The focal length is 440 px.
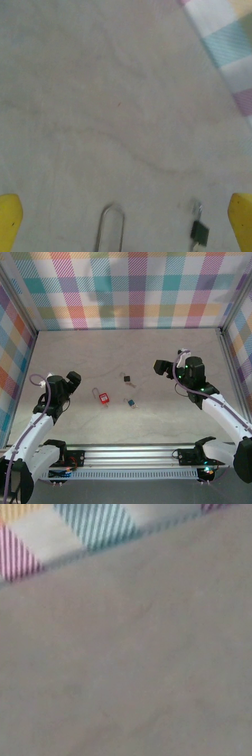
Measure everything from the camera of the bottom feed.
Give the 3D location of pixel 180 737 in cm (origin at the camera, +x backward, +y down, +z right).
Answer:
(-35.5, 8.8, 4.5)

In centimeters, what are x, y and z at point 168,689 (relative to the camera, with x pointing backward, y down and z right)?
(-39.4, 5.4, 3.8)

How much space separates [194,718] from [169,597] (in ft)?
0.510

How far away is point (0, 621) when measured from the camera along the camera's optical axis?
25.70 inches

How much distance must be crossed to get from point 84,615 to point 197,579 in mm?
149

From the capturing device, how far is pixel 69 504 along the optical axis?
0.587 meters

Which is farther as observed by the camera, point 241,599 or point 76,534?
point 76,534

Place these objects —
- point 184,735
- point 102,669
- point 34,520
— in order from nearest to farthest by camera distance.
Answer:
point 184,735 < point 102,669 < point 34,520

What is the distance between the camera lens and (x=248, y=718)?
1.090 feet

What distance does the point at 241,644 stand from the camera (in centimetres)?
38.1

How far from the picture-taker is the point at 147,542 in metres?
0.559

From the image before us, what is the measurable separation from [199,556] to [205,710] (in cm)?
19.2

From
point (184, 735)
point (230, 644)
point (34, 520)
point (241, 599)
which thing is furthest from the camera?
point (34, 520)

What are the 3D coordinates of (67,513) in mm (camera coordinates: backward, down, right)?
(-599, -150, -76)

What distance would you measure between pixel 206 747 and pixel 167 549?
0.865 feet

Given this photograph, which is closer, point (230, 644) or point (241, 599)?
point (230, 644)

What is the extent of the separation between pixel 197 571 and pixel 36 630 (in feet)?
0.752

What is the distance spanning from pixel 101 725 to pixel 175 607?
141 mm

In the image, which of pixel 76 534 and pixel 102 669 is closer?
pixel 102 669

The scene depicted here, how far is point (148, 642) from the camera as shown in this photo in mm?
447

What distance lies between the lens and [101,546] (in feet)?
2.063

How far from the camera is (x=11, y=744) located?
0.469 meters

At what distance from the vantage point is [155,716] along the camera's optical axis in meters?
0.383
